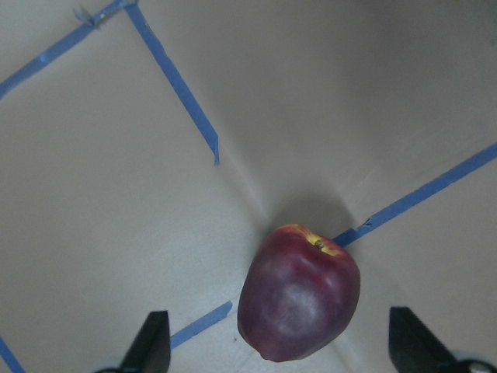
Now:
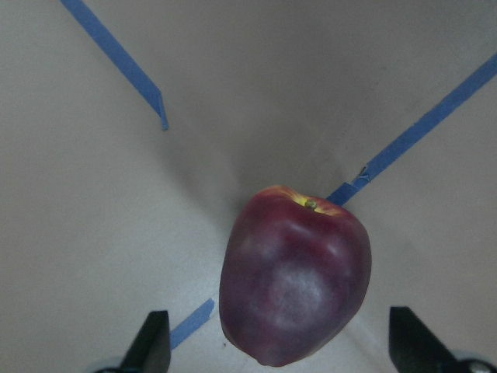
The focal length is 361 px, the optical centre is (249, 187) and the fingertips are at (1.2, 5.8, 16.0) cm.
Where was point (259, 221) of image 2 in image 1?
[278, 252]
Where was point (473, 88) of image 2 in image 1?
[468, 169]
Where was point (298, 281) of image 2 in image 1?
[300, 301]
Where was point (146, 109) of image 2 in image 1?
[204, 147]
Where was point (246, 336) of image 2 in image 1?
[256, 334]
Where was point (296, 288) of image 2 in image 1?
[297, 305]
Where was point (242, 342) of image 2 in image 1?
[252, 338]
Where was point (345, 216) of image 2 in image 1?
[344, 257]
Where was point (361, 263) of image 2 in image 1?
[350, 296]
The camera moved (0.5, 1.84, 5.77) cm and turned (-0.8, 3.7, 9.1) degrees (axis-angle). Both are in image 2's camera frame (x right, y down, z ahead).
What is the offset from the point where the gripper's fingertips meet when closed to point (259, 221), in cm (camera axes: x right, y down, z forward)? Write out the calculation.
Match in image 1: (278, 252)
Lens distortion: small
Without the rotation = (278, 252) rotated by (0.8, -3.7, -9.1) degrees = (264, 243)
Disparity in y = 243 − 221 = 22 px
Pixels from centre = 243 − 187 = 56 px
Depth = (focal length × move down − pixels from centre × move ahead) ÷ disparity = (361 × 1.84 − 56 × 5.77) ÷ 22 = (664.24 − 323.12) ÷ 22 = 341.12 ÷ 22 = 15.5 cm
Right of the camera = (x − centre x) × depth ÷ focal length = (259 − 249) × 15.5 ÷ 361 = 0.4 cm
Down from the camera = (y − centre y) × depth ÷ focal length = (221 − 187) × 15.5 ÷ 361 = 1.5 cm
Offset = (right, down, depth) − fingertips = (0.4, 1.5, 15.5) − (1.2, 5.8, 16.0) = (-0.8, -4.3, -0.5) cm
If I closed now, would that point be between the fingertips? no
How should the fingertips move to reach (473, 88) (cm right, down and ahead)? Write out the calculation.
Match in image 1: (468, 169)
Lens distortion: small
Without the rotation = (468, 169) rotated by (0.8, -3.7, -9.1) degrees = (432, 133)
Disparity in y = 133 − 88 = 45 px
Pixels from centre = 133 − 187 = -54 px
Depth = (focal length × move down − pixels from centre × move ahead) ÷ disparity = (361 × 1.84 − (-54) × 5.77) ÷ 45 = (664.24 − (-311.58)) ÷ 45 = 975.82 ÷ 45 = 21.7 cm
Right of the camera = (x − centre x) × depth ÷ focal length = (473 − 249) × 21.7 ÷ 361 = 13.5 cm
Down from the camera = (y − centre y) × depth ÷ focal length = (88 − 187) × 21.7 ÷ 361 = -6.0 cm
Offset = (right, down, depth) − fingertips = (13.5, -6.0, 21.7) − (1.2, 5.8, 16.0) = (12.3, -11.8, 5.7) cm
If I closed now, would that point be between the fingertips? no
